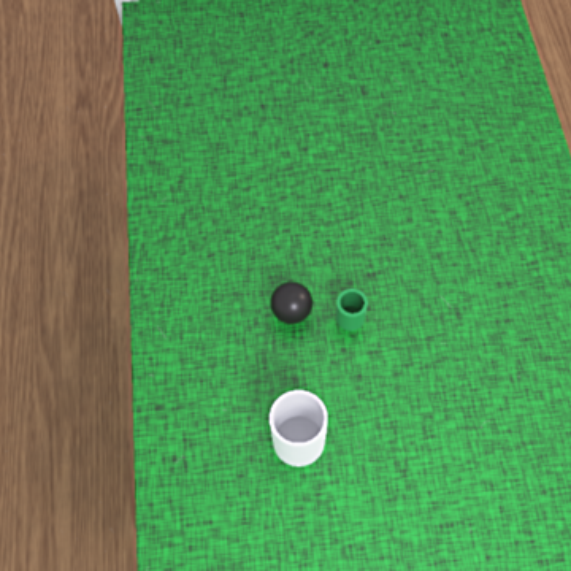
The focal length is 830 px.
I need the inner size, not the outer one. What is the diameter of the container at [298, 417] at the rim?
61 mm
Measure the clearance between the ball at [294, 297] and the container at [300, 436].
118 mm
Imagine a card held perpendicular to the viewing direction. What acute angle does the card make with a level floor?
27 degrees
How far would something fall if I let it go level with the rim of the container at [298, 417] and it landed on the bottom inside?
87 mm
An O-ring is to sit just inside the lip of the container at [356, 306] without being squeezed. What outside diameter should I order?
32 mm
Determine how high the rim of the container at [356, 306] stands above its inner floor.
43 mm
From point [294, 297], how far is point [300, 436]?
177 mm
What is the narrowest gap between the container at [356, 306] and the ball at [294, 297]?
31 mm
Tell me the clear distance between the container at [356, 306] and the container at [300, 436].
131 mm
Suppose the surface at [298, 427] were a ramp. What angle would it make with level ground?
0 degrees
